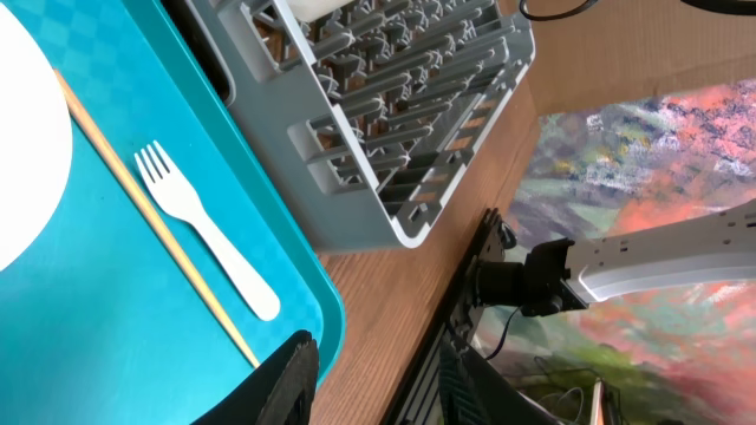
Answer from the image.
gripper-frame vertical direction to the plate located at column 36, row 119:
up
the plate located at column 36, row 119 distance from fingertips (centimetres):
22.9
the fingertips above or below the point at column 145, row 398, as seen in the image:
above
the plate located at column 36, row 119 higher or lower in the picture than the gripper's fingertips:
higher
